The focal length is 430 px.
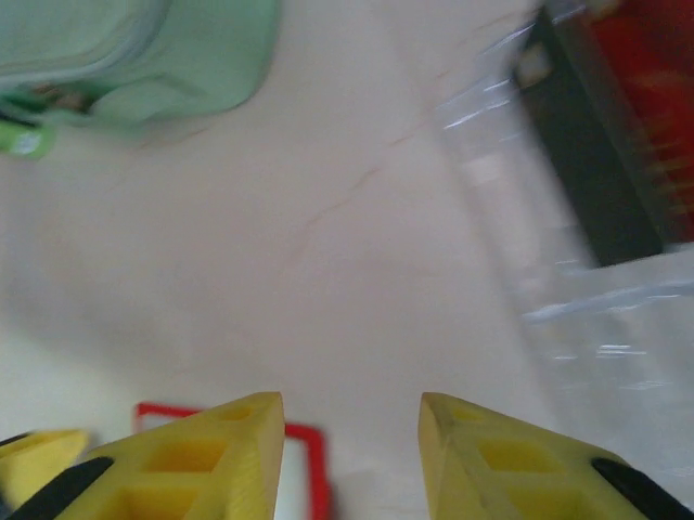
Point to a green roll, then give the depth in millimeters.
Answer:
(22, 139), 348 millimeters

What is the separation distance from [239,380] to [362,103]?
185 millimetres

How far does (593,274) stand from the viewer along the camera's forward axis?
183mm

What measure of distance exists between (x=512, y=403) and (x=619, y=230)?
97 millimetres

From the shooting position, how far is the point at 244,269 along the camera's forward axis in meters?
0.270

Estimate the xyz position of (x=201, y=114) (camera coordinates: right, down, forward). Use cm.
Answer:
(-9.5, -9.6, 28.0)

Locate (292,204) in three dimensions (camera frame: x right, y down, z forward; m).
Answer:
(-0.031, -0.033, 0.253)

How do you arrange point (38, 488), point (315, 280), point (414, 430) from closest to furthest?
1. point (414, 430)
2. point (315, 280)
3. point (38, 488)

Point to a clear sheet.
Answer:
(591, 293)

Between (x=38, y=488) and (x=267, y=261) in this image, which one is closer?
(x=267, y=261)

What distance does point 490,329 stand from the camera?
20.3 cm

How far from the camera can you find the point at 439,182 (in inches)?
8.38

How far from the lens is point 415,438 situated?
0.221 m

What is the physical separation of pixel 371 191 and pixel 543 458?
17.7cm

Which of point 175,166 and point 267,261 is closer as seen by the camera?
point 267,261

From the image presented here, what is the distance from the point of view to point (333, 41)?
0.784 feet

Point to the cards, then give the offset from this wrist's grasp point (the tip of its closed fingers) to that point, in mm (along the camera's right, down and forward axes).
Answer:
(624, 119), offset (79, -74, 28)

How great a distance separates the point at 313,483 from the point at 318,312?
10.1 cm

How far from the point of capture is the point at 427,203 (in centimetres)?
21.6

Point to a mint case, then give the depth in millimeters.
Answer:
[130,49], 197 millimeters

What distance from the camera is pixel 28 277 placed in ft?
1.259
